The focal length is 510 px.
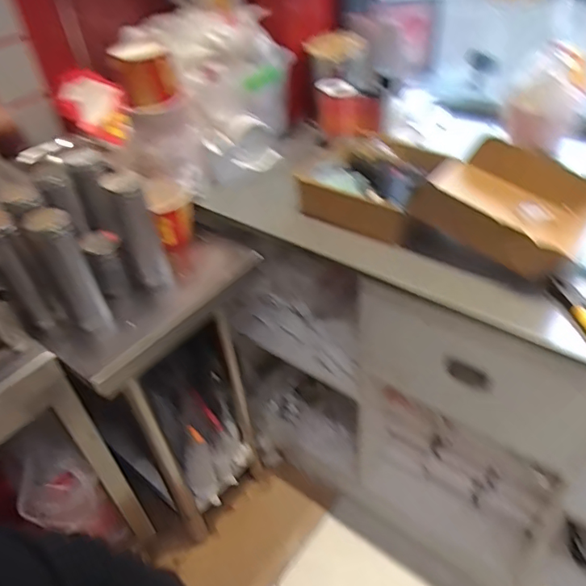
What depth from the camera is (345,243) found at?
3.041 feet

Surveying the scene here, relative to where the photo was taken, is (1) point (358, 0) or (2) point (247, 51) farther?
(1) point (358, 0)

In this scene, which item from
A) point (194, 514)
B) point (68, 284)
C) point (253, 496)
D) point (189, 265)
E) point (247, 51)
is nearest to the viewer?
point (68, 284)

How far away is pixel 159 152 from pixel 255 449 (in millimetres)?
818

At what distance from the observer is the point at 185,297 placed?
913 millimetres

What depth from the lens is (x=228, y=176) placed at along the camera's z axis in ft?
3.515

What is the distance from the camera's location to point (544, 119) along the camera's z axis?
3.319 ft

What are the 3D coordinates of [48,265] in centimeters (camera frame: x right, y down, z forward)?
(-38.4, -4.2, 80.3)

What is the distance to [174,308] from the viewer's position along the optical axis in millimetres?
912

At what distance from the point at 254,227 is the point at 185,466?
1.946 feet

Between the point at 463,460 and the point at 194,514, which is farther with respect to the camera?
the point at 194,514

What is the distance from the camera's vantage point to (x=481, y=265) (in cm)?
81.1

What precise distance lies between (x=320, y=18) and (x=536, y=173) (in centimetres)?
69.2

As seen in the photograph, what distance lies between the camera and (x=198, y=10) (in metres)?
1.125

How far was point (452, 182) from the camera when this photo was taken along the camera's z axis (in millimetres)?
884

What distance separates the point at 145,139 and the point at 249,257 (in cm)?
33.8

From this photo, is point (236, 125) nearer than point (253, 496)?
Yes

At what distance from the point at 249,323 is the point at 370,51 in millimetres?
671

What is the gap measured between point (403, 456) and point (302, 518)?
1.095ft

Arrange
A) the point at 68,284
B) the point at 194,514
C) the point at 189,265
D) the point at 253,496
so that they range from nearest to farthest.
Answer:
the point at 68,284
the point at 189,265
the point at 194,514
the point at 253,496

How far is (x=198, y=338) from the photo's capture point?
3.684ft

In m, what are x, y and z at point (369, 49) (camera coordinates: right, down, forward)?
(0.166, -0.531, 1.118)

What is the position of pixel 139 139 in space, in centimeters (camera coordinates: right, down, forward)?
(-31.0, -31.0, 103.3)
